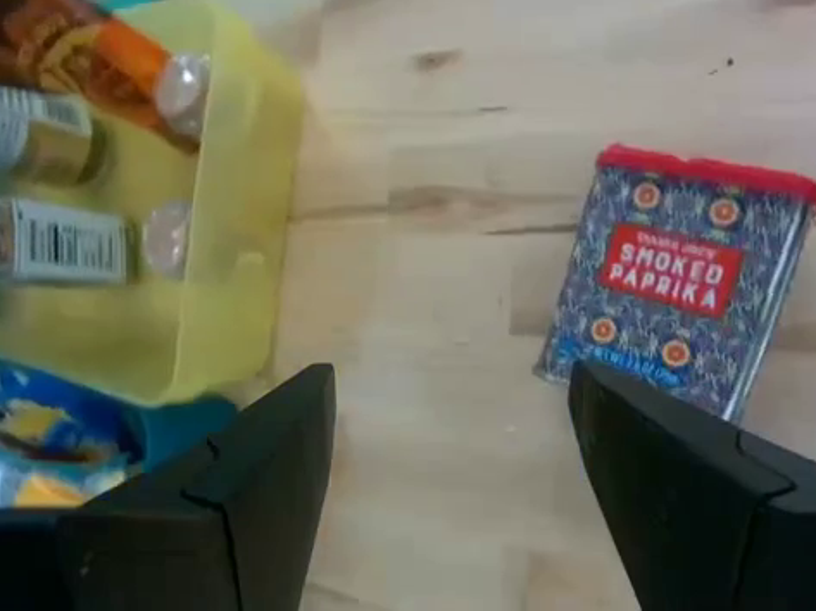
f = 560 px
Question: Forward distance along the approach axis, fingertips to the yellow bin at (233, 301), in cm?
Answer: Roughly 15.6 cm.

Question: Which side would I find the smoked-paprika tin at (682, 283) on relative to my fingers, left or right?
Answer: Right, judging by the image.

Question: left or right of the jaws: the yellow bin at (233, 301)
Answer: That's left.

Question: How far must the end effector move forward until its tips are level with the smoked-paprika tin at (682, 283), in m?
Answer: Estimated 0.065 m.

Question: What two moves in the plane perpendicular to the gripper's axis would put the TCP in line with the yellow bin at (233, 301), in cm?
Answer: It's 9.7 cm to the left and 4.2 cm down.

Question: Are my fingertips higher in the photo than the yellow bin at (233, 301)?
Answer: No.

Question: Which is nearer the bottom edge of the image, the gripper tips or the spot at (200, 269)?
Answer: The gripper tips are closer to the bottom edge than the spot at (200, 269).

